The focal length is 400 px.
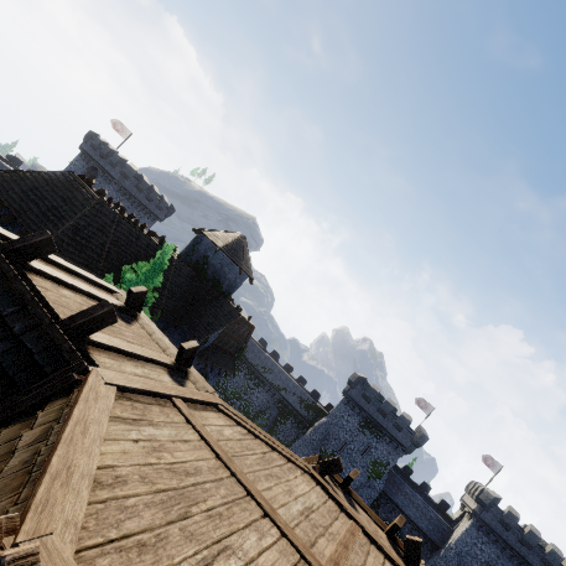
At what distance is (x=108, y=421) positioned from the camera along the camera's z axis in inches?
142

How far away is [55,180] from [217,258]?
39.9ft

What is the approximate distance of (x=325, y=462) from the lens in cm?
755

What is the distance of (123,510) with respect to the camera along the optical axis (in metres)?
2.71

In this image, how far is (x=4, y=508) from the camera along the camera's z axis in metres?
2.29

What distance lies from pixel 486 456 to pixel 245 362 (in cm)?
3561

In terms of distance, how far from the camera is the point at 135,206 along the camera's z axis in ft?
206

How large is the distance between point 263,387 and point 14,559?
5656cm

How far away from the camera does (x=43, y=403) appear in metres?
3.78

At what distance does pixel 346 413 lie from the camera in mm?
48521

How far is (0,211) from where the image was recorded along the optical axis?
2174cm

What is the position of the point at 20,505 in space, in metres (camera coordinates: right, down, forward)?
(-1.48, 1.27, 2.24)

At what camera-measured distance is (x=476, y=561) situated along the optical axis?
38684 mm

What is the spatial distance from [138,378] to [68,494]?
7.77 ft

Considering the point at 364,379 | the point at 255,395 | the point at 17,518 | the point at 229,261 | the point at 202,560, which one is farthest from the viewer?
the point at 255,395

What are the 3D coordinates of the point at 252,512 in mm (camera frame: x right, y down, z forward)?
(-330, 2486, 4079)

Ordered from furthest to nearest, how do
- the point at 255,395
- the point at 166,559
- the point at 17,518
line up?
1. the point at 255,395
2. the point at 166,559
3. the point at 17,518

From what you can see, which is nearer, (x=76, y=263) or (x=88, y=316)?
(x=88, y=316)

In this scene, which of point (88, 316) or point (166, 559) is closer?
point (166, 559)

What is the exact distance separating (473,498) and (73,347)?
172 feet

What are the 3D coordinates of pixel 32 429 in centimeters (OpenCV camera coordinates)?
(-199, 119, 323)

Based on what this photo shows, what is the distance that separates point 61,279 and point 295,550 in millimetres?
4720

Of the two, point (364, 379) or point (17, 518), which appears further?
point (364, 379)
